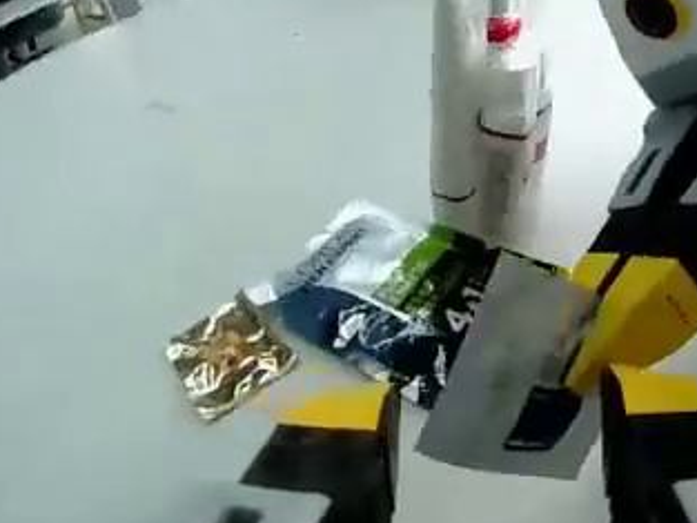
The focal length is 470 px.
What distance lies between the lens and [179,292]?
0.978 ft

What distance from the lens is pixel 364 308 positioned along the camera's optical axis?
0.878 ft

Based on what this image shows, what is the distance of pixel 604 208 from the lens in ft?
0.979

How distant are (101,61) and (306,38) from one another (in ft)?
1.284

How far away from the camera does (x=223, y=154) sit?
16.26 inches

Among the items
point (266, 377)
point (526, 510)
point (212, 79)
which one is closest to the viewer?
point (526, 510)

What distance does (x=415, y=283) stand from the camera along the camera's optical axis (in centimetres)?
27.5

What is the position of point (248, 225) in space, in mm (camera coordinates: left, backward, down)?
(73, -337, -23)

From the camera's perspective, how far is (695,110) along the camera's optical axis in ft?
0.453

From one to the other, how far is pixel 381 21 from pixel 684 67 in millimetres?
616

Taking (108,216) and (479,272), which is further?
(108,216)

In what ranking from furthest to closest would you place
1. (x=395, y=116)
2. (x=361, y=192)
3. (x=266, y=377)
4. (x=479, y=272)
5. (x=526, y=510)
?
(x=395, y=116) > (x=361, y=192) > (x=479, y=272) > (x=266, y=377) > (x=526, y=510)

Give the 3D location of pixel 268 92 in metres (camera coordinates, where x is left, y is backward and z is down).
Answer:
(0.097, -0.500, -0.181)

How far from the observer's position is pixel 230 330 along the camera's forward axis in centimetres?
27.1

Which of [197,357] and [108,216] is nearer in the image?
[197,357]

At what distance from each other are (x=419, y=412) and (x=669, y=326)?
0.137m

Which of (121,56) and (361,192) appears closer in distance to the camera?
(361,192)

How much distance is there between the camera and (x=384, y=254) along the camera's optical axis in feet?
0.971

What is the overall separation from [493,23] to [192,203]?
0.860ft

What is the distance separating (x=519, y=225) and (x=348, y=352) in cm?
13.6

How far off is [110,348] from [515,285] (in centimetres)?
25.4

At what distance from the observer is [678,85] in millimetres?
141

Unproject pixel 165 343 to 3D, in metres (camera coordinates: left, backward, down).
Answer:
(0.113, -0.268, 0.053)
